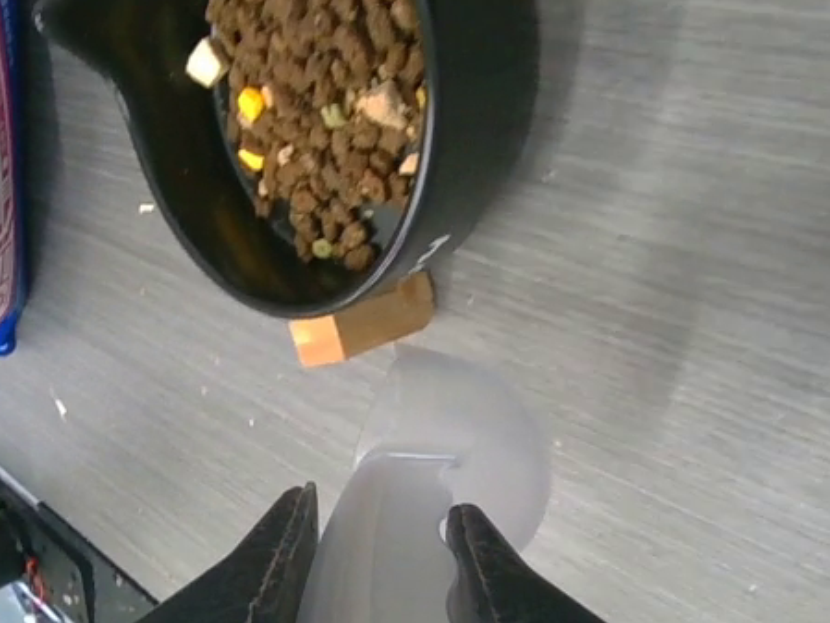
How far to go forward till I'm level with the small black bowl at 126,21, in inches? The small black bowl at 126,21 lies ahead of the gripper tips, along the gripper axis, by 6.4 inches.
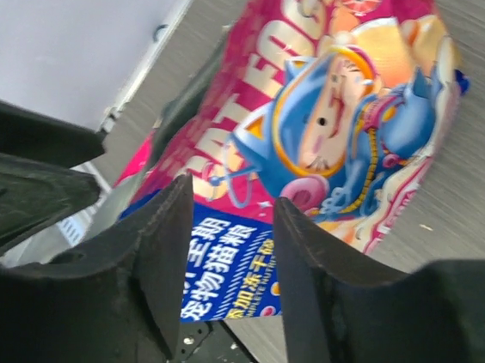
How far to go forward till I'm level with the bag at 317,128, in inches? The bag at 317,128 lies ahead of the gripper tips, along the gripper axis, by 2.9 inches.
